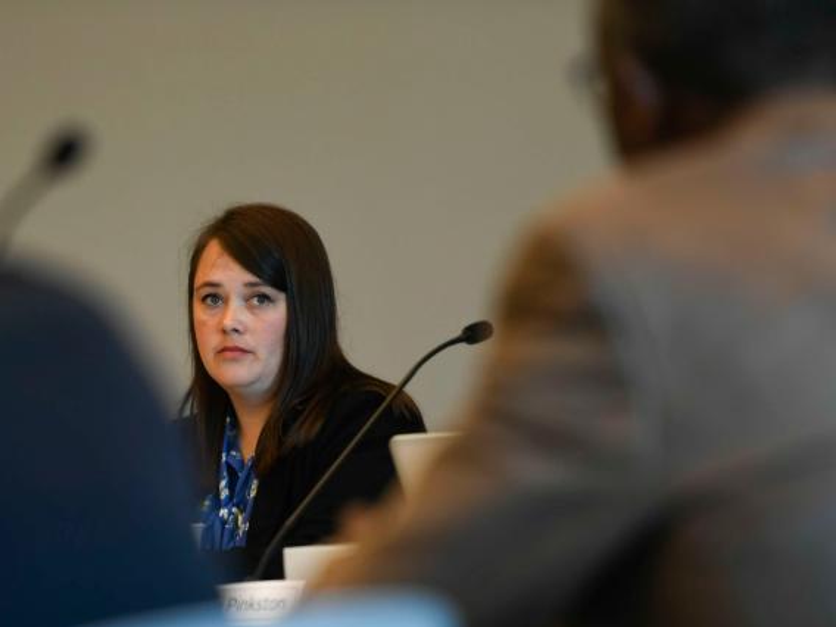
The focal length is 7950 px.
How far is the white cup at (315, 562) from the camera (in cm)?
614.8
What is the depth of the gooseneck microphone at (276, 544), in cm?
661.6
